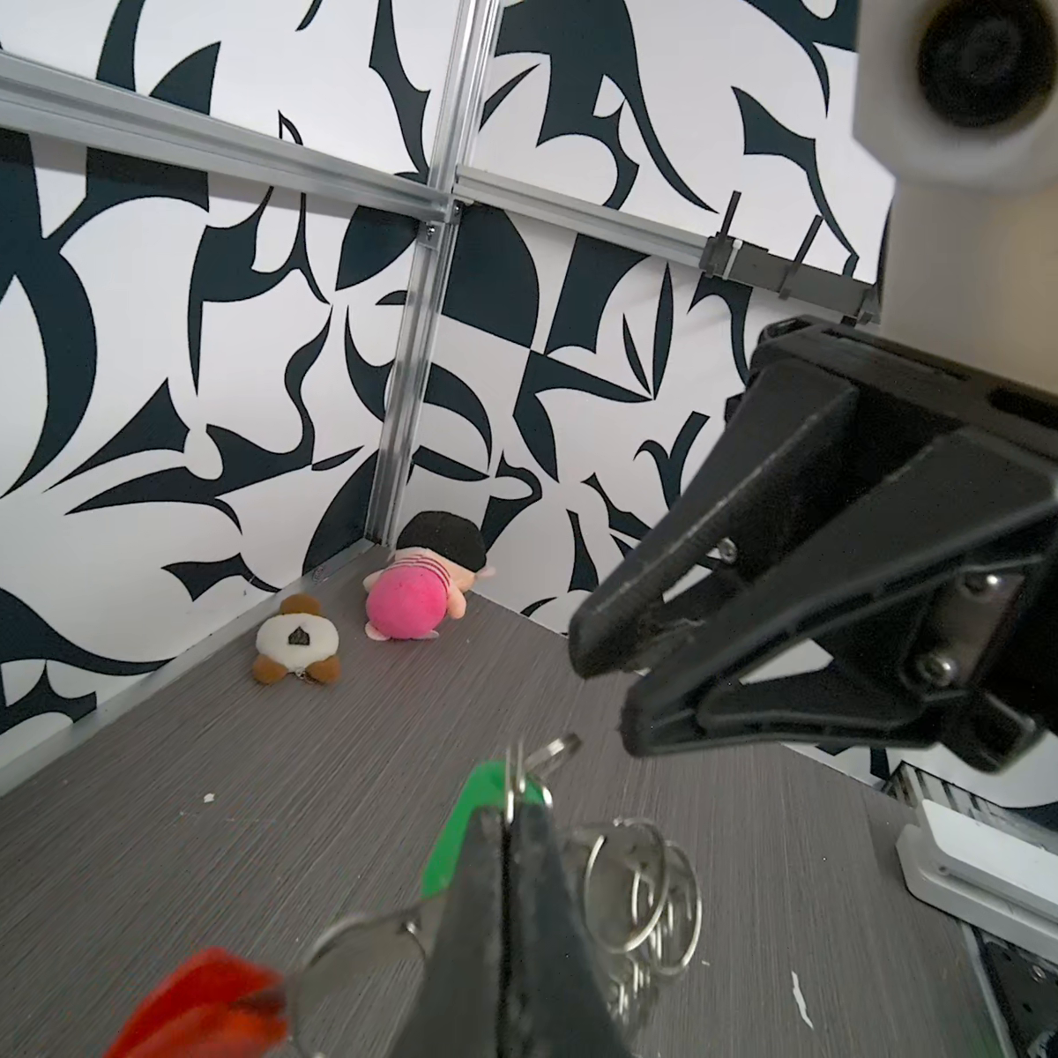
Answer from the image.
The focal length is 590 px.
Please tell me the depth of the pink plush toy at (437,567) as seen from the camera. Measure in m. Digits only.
0.685
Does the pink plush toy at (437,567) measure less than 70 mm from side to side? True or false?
False
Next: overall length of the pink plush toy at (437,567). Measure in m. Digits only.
0.171
